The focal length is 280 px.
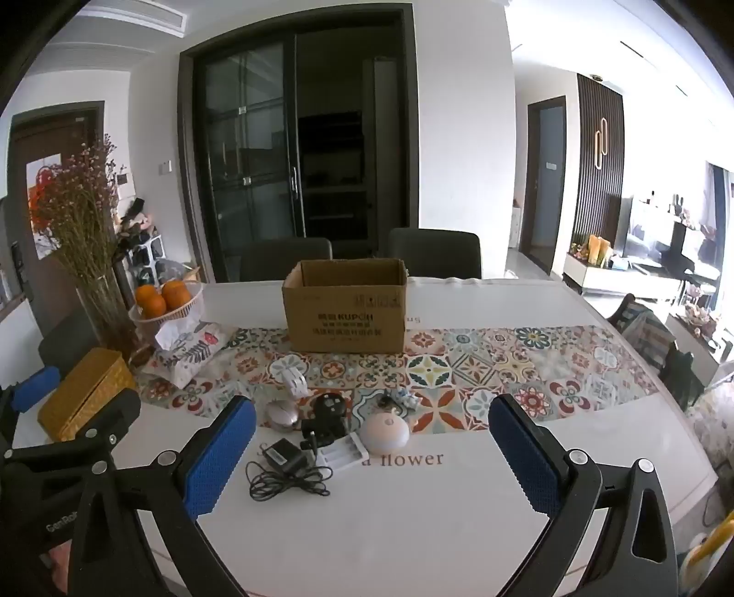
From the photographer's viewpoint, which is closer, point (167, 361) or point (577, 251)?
point (167, 361)

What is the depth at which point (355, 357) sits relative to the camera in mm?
575

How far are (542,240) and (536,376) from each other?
3618mm

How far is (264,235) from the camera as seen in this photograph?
5.985ft

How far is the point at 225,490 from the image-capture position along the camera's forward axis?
1.019 ft

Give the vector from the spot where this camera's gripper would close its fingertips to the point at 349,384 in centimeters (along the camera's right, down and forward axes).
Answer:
(-4.1, 8.8, 38.0)

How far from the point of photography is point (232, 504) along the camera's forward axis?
0.293 meters

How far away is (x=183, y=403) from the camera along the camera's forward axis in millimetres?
450

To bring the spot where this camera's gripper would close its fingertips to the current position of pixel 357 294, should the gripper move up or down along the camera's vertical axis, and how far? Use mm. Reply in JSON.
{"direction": "up", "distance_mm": 76}

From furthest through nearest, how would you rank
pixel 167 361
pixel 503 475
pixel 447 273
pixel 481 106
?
pixel 481 106 → pixel 447 273 → pixel 167 361 → pixel 503 475

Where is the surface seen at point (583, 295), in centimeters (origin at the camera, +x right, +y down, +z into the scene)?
(210.5, -20.0, 222.1)

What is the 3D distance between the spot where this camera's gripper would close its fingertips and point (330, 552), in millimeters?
278

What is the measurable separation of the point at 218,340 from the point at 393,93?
175.9 centimetres

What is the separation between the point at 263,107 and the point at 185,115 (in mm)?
586

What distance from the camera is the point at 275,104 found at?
134.5 centimetres

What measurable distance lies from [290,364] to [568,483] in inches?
21.79

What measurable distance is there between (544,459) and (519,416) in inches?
0.86

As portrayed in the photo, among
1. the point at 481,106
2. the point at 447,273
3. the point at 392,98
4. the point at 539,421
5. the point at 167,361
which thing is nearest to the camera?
the point at 539,421

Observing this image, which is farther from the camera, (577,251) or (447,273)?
(577,251)

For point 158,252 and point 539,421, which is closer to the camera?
point 539,421

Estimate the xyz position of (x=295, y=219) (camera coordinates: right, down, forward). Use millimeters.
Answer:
(-499, -632, 1736)

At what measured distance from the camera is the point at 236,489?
316 millimetres

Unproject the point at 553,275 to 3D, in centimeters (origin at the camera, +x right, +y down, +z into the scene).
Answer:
(209.0, -46.9, 273.9)

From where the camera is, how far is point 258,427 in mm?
416

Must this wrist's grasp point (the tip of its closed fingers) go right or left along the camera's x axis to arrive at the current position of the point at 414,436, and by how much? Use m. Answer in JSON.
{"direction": "right", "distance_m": 0.066}

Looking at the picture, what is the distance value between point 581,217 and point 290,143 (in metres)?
2.733

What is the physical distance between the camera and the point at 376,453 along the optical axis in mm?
366
